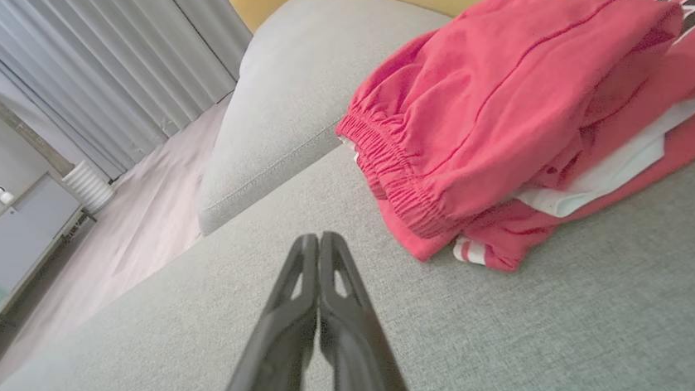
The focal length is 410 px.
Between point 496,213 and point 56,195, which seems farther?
point 56,195

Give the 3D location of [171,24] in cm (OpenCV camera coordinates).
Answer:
(-150.6, -146.3, 341.6)

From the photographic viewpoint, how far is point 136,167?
3.75 meters

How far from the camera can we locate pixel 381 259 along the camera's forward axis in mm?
249

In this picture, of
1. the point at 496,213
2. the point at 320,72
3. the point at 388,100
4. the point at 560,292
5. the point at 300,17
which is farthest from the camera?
the point at 300,17

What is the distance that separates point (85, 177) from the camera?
3.11 m

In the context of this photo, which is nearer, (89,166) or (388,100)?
(388,100)

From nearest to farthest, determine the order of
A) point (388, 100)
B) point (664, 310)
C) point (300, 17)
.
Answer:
1. point (664, 310)
2. point (388, 100)
3. point (300, 17)

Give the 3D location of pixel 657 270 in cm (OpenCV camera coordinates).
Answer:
(12.2, 3.0, 16.7)

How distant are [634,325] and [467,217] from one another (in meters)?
0.08

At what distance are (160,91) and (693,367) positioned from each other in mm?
4085

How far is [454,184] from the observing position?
18.5 centimetres

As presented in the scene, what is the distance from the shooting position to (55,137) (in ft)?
11.44

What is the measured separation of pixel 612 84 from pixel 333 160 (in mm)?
269

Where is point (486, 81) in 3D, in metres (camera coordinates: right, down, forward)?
(0.064, -0.053, 0.196)

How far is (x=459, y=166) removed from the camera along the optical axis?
0.20 metres

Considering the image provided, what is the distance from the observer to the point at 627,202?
0.19 m

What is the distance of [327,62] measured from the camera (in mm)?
780

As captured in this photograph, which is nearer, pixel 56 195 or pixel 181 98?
pixel 56 195

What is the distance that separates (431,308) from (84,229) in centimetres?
345.2

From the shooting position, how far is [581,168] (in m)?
0.20

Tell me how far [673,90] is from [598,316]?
4.18 inches

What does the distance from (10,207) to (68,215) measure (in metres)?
0.42
